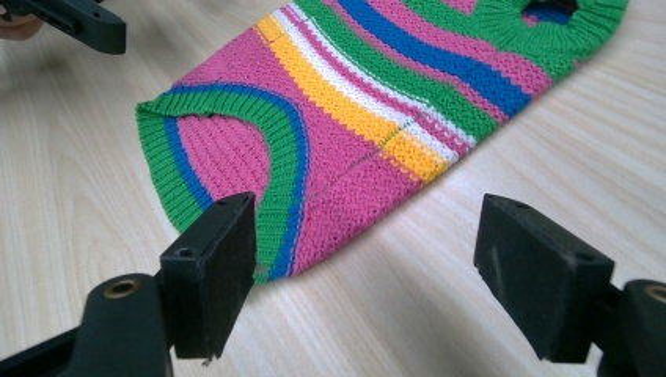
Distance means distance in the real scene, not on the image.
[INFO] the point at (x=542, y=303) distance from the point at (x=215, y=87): 20.1cm
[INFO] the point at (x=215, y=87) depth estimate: 21.0cm
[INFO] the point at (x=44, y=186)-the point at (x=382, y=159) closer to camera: The point at (x=382, y=159)
